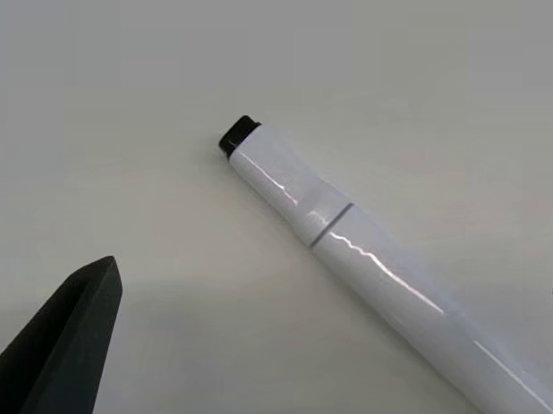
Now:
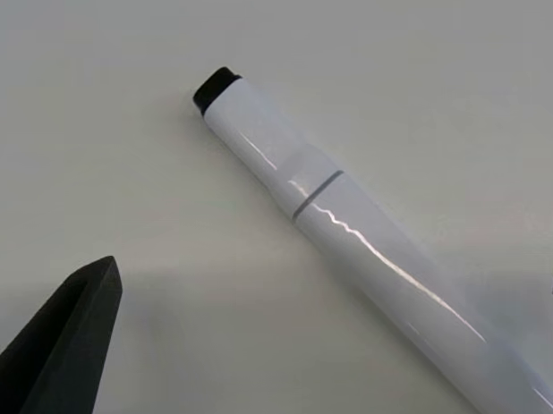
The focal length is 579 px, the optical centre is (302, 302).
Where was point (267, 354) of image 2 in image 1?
[290, 364]
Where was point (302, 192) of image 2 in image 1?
[323, 221]
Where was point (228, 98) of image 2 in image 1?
[250, 143]
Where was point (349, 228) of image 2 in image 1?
[360, 252]
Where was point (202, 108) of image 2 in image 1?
[227, 152]
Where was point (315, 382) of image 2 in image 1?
[332, 387]
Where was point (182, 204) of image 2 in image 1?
[209, 234]
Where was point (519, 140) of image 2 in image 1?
[501, 171]
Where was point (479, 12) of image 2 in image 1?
[462, 62]
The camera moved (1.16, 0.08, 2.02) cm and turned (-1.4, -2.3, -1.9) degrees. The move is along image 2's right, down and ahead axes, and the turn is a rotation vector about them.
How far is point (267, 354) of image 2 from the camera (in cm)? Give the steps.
Match in image 1: (290, 364)
Lens distortion: small
With the camera's turn undone = (290, 364) rotated by (1.4, 2.3, 1.9) degrees = (311, 350)
Shift in x = 311 - 267 = 44 px
Pixels from centre = 311 - 302 = 9 px
Depth = (focal length · move right - pixels from centre · move ahead) / shift = (579 · 1.16 - 9 · 2.02) / 44 = (671.64 - 18.18) / 44 = 653.46 / 44 = 14.9 cm
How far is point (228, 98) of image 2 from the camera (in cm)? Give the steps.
Match in image 1: (250, 143)
Lens distortion: small
With the camera's turn undone = (250, 143) rotated by (1.4, 2.3, 1.9) degrees = (279, 127)
Shift in x = 279 - 228 = 51 px
Pixels from centre = 279 - 302 = -23 px
Depth = (focal length · move right - pixels from centre · move ahead) / shift = (579 · 1.16 - (-23) · 2.02) / 51 = (671.64 - (-46.46)) / 51 = 718.1 / 51 = 14.1 cm
